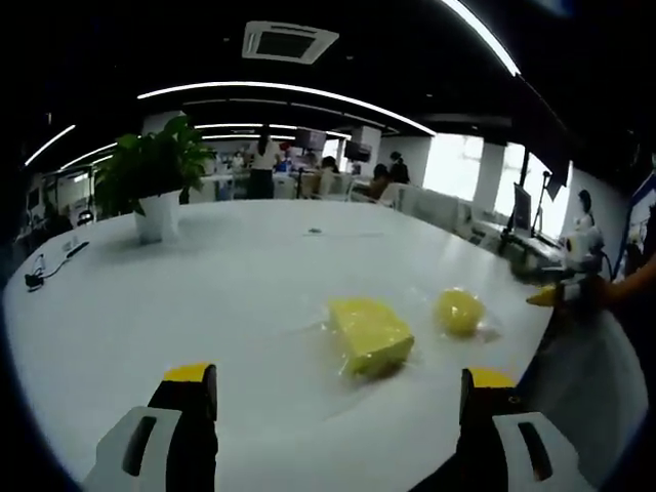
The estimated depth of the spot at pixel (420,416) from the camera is 6 in.
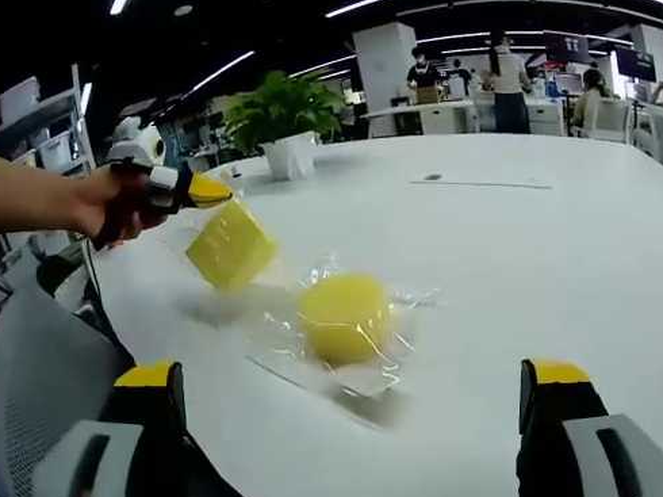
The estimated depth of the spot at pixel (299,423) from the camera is 7 in.
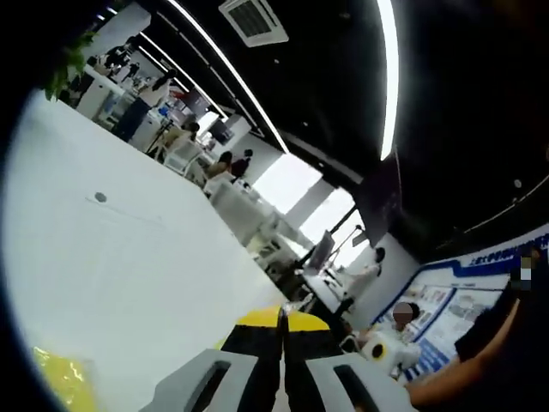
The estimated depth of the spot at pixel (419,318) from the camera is 73 in.
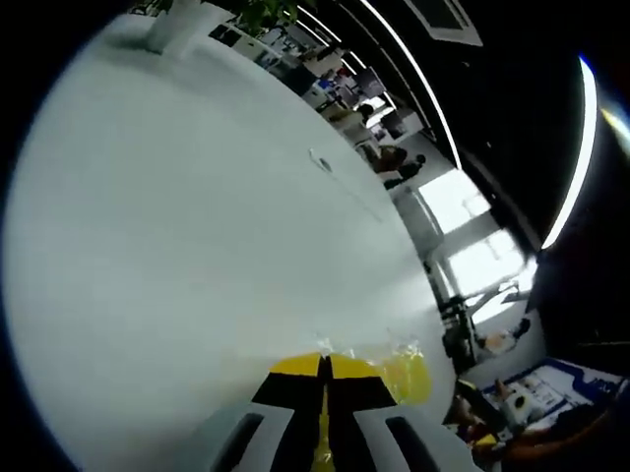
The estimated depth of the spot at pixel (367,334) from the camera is 9 in.
